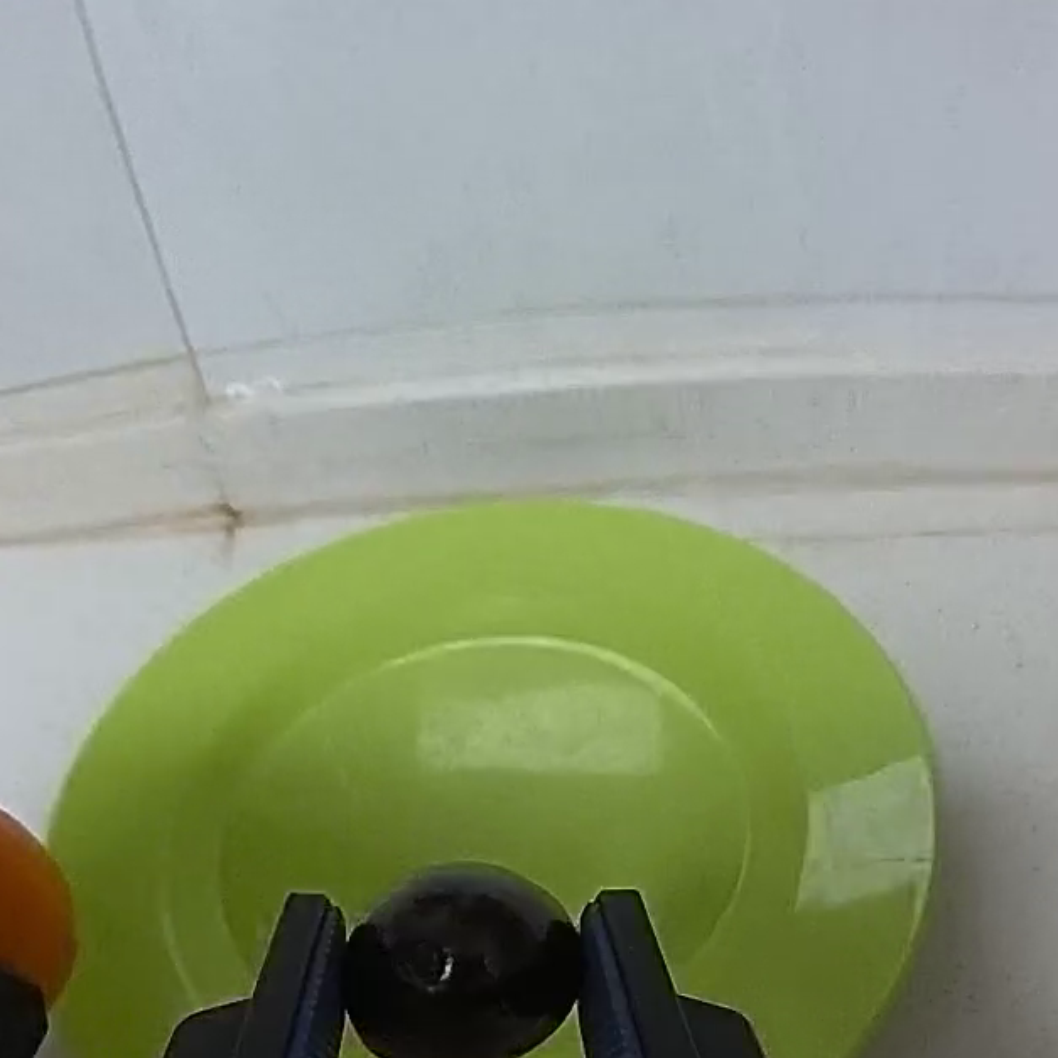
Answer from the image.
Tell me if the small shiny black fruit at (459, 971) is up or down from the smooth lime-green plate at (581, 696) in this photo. down
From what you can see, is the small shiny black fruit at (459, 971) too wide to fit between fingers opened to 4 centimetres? No
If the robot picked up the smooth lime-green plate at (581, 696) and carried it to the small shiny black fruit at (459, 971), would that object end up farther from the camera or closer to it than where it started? closer
